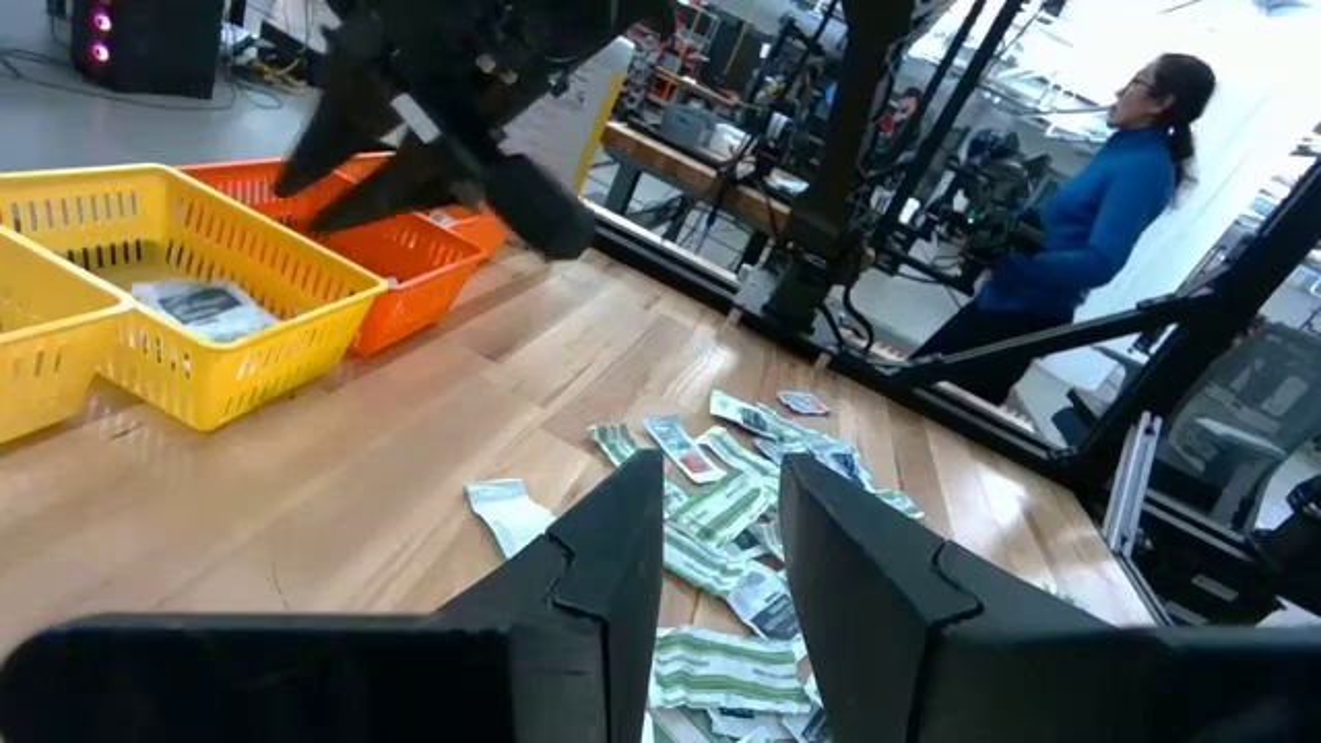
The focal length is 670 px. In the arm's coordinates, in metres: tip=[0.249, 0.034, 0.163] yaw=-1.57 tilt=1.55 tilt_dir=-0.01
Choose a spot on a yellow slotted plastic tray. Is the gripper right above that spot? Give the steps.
Yellow slotted plastic tray: pixel (71, 337)
Where the gripper would land: below the picture
Error right in the picture ≈ -0.202 m
Error up in the picture ≈ 0.134 m
Picture right, in the arm's axes = (cos(yaw), sin(yaw)) = (cos(-1.57), sin(-1.57)) = (0.001, -1.000)
Picture up, in the arm's axes = (-sin(yaw), cos(yaw)) = (1.000, 0.001)
Move = error right * picture right + error up * picture up = -0.202 * (0.001, -1.000) + 0.134 * (1.000, 0.001) = (0.134, 0.202) m
Target = tip + move = (0.249, 0.034) + (0.134, 0.202) = (0.383, 0.236) m
Length of the move = sqrt(0.134^2 + 0.202^2) = 0.242 m
Lined up (within 0.02 m)? 0.242 >= 0.02, so no
